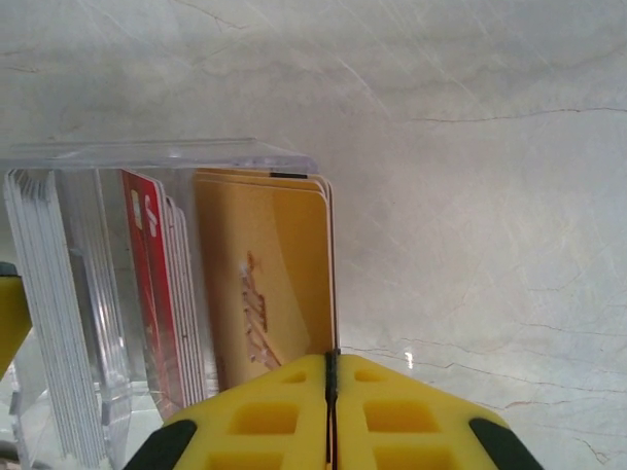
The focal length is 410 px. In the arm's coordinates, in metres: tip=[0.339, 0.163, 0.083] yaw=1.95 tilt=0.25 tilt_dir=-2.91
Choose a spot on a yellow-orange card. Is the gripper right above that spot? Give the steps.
Yellow-orange card: at (268, 275)
Spot straight below the gripper: (329, 358)
Error right in the image ≈ -0.016 m
Error up in the image ≈ 0.018 m
Image right, in the arm's axes = (cos(yaw), sin(yaw)) = (cos(1.95), sin(1.95)) = (-0.370, 0.929)
Image up, in the arm's axes = (-sin(yaw), cos(yaw)) = (-0.929, -0.370)
Move = error right · image right + error up · image up = -0.016 · (-0.370, 0.929) + 0.018 · (-0.929, -0.370) = (-0.011, -0.022) m
Target = tip + move = (0.339, 0.163) + (-0.011, -0.022) = (0.328, 0.141) m
Distance to move = √((-0.011)² + (-0.022)²) = 0.025 m
Lined up (within 0.02 m)? 0.025 ≥ 0.02, so no
